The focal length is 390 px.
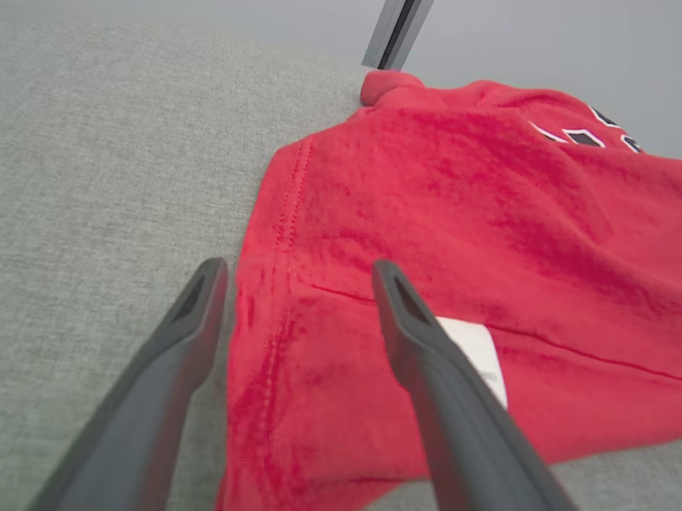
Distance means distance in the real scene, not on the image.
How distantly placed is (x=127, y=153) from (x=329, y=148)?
0.09m

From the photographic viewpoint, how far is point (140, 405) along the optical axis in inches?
2.47

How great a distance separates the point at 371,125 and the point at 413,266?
6.6 centimetres

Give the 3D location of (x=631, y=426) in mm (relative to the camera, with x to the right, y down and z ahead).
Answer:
(103, 61, 143)

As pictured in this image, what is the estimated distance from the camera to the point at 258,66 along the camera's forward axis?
0.842ft

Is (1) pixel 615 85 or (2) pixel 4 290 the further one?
(1) pixel 615 85

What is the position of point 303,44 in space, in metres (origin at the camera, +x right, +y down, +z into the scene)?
(-0.058, -0.326, 0.585)

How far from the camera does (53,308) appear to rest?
10.6 cm

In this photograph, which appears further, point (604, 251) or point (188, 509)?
point (604, 251)

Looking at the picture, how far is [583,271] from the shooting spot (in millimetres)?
167

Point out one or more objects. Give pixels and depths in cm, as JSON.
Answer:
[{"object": "red hem", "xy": [282, 351], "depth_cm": 12.1}, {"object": "white label", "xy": [480, 351], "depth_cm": 13.4}]

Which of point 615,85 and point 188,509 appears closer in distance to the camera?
point 188,509

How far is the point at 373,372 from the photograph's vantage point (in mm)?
122

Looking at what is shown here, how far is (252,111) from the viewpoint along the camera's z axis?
0.21 m

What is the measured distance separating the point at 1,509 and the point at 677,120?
1.07m

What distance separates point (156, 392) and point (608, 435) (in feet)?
0.49

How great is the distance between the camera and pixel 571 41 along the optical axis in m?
0.64

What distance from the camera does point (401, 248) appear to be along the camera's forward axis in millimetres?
149
